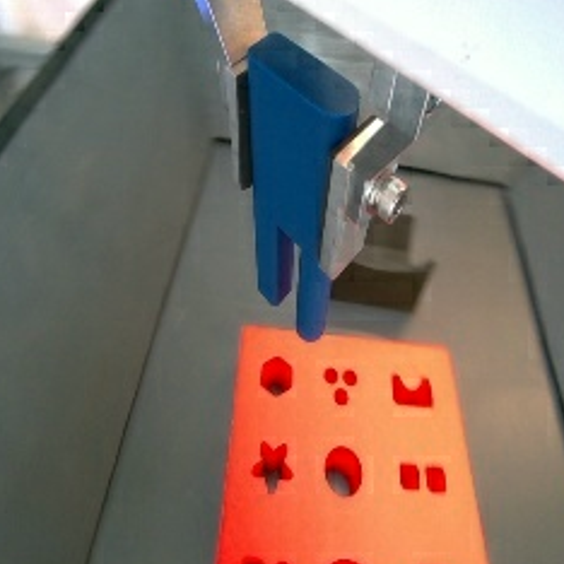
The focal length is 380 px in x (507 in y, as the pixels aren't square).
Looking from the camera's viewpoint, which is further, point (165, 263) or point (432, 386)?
point (165, 263)

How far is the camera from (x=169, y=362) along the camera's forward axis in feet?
1.473

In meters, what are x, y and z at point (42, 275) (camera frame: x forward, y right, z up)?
(0.365, -0.238, 0.005)

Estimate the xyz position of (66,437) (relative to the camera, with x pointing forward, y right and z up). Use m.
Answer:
(0.350, -0.206, -0.111)

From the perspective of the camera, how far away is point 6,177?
0.358 metres

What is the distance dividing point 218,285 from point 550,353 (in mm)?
432

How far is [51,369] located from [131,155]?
0.235m

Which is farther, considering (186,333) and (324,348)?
(186,333)

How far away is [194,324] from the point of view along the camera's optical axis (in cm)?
47.7

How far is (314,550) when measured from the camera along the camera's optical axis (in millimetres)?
318

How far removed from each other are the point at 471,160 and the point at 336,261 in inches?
24.15

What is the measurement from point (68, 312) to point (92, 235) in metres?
0.076

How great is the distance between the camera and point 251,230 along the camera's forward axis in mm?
560

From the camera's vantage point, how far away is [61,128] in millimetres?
418

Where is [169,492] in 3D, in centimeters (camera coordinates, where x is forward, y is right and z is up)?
(37.9, -11.4, -16.2)

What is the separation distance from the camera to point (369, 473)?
352mm

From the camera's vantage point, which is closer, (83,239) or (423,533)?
(423,533)

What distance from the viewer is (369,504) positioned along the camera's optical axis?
339mm

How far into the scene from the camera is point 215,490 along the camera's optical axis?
0.384 metres

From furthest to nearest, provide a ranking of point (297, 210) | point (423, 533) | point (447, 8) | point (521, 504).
point (521, 504) → point (423, 533) → point (297, 210) → point (447, 8)

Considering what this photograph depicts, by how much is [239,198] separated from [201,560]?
381 mm

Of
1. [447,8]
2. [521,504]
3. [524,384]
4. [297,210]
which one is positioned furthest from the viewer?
[524,384]

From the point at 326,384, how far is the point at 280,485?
0.301ft
